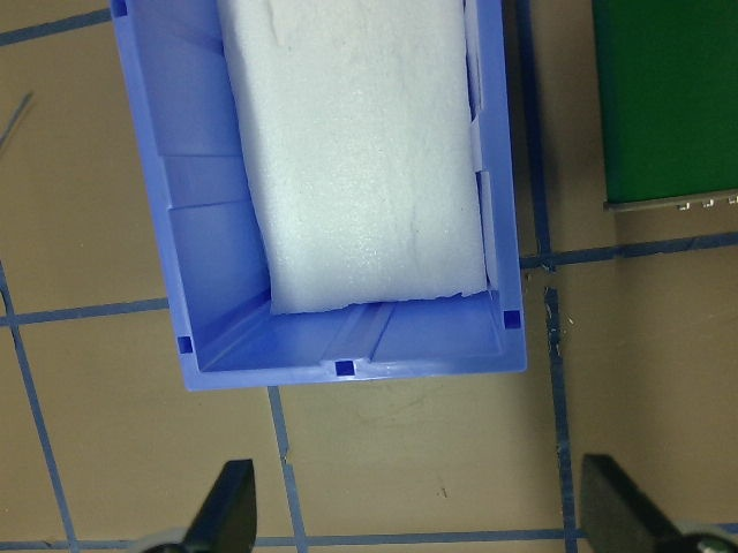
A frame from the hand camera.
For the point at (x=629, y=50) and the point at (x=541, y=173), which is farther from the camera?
The point at (x=541, y=173)
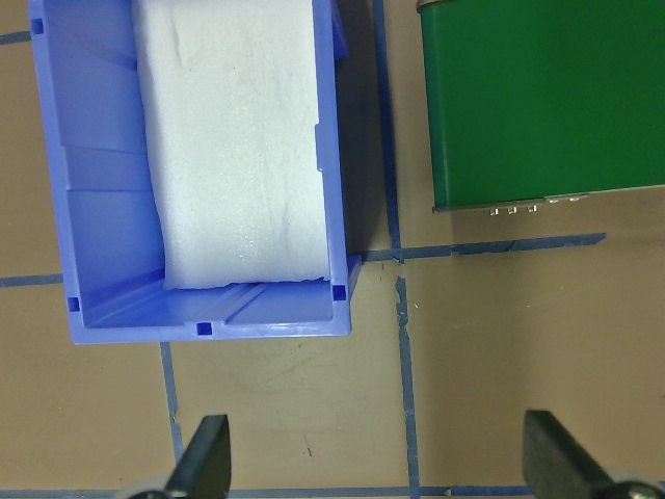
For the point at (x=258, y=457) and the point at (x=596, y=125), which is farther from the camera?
The point at (x=258, y=457)
